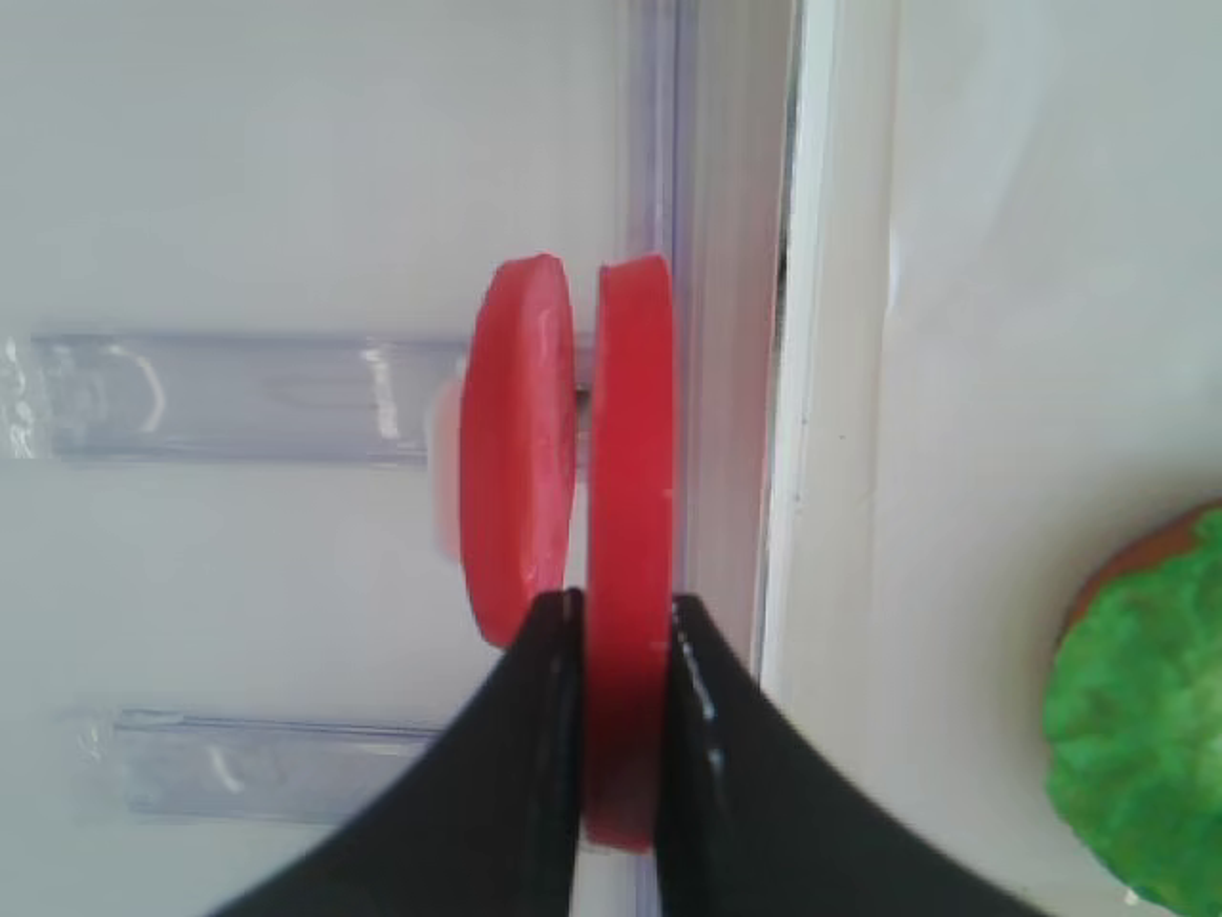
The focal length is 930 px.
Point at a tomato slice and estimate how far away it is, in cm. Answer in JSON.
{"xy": [634, 344], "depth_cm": 10.4}
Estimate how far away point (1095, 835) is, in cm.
23.7
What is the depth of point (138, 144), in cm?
22.7
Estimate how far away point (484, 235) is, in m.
0.225
